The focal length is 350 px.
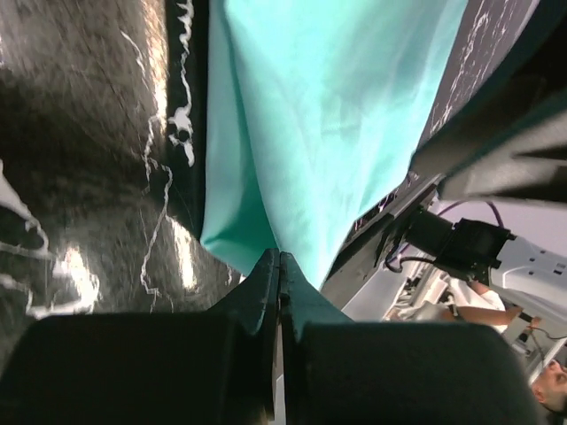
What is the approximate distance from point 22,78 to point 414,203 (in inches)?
20.81

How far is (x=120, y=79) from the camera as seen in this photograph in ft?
0.368

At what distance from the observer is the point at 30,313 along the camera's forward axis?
127 mm

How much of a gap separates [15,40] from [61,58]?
11 mm

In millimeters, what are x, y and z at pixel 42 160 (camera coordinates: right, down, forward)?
(-75, -17, 106)

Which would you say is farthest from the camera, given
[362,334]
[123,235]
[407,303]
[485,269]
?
[407,303]

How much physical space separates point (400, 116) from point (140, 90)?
0.651 feet

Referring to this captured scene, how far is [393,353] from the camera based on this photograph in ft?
0.105

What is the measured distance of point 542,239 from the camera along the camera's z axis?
0.722m

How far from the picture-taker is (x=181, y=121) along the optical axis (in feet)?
0.455

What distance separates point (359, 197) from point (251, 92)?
141 mm

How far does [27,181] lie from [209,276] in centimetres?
11.8

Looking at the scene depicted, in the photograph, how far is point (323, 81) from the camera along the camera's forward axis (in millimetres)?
178

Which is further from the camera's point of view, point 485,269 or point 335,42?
point 485,269

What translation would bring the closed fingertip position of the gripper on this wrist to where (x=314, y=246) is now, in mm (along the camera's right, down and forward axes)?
(17, -4, 19)

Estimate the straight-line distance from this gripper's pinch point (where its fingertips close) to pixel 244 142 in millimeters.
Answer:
56

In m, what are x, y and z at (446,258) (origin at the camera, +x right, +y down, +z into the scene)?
(0.241, 0.065, 0.514)

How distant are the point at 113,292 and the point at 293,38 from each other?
0.455 feet

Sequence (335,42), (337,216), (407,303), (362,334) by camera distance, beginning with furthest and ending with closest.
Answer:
(407,303) > (337,216) > (335,42) > (362,334)

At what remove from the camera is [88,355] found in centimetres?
3.2

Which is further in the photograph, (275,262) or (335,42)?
(335,42)

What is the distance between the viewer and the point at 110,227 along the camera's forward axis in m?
0.137

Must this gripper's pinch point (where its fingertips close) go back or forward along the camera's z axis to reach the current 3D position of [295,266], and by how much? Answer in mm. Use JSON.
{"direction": "back", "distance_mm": 26}

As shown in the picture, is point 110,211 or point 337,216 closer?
point 110,211

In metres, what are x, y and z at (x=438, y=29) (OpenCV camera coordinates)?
(0.107, -0.130, 0.239)

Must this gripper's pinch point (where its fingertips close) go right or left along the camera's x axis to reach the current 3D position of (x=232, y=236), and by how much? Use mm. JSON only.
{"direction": "left", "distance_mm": 26}

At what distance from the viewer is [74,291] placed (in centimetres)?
13.8
